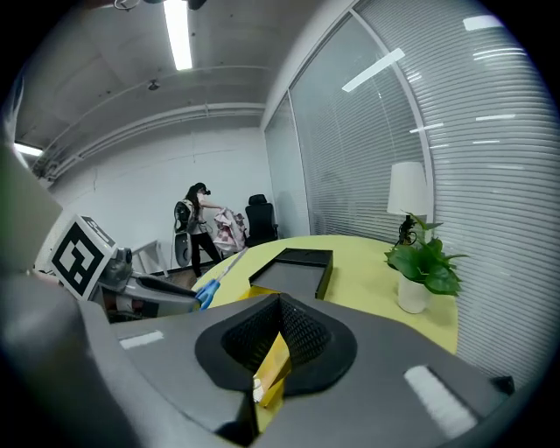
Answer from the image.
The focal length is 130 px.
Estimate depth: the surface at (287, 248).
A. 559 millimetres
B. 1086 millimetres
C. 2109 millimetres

A

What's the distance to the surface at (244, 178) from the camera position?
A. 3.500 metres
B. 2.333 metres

B

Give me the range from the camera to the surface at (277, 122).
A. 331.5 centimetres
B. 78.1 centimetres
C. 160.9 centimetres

C

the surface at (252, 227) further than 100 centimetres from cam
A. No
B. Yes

B

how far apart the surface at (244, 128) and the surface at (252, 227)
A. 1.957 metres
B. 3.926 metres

A

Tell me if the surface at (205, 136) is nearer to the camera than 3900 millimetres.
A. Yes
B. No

A

